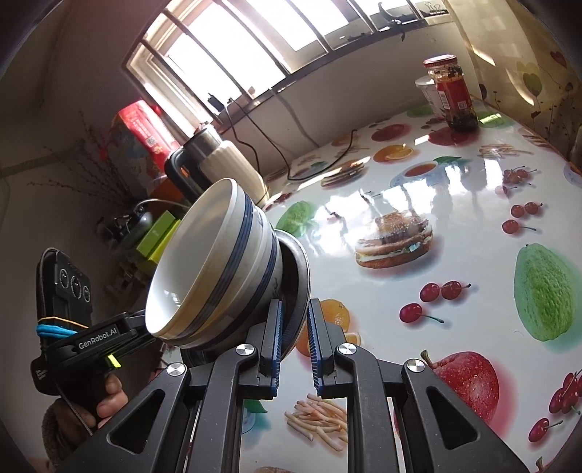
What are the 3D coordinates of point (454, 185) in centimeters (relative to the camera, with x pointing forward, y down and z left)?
(21.6, -7.7, -20.4)

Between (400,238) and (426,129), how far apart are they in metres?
0.286

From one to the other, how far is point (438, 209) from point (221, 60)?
2.237 ft

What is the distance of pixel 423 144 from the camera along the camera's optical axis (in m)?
0.308

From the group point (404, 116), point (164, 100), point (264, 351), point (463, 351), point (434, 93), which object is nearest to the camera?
point (264, 351)

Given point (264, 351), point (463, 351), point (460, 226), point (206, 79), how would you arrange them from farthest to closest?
1. point (206, 79)
2. point (460, 226)
3. point (463, 351)
4. point (264, 351)

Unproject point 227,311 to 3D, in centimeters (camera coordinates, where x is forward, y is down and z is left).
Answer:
(9.9, 3.0, 3.0)

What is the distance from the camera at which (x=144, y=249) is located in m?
0.521

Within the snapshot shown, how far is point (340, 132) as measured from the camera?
56.0cm

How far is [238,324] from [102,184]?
3.483 feet

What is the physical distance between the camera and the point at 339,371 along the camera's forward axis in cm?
7.0

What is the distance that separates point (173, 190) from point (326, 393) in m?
0.688

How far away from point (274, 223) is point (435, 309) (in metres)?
0.324

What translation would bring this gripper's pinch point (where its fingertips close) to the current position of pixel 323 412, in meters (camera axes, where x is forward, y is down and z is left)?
(0.021, 0.103, -0.027)

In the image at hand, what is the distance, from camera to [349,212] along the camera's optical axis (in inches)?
12.22

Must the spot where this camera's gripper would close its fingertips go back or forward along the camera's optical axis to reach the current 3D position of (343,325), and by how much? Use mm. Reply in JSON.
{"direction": "forward", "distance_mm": 72}

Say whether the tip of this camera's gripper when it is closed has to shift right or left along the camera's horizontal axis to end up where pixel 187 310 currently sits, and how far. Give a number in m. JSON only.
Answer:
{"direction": "left", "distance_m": 0.047}

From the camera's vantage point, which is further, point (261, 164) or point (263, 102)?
point (261, 164)

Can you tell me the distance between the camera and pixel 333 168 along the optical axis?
0.443m

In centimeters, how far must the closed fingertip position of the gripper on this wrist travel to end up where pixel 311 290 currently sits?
13.0

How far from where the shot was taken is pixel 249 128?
0.615m

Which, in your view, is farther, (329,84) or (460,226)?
(329,84)

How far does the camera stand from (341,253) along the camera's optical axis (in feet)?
0.879

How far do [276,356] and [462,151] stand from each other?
358mm

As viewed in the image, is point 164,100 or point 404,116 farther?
point 164,100

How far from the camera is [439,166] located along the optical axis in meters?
0.253

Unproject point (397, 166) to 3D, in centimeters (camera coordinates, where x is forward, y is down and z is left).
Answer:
(31.3, -13.0, -17.2)
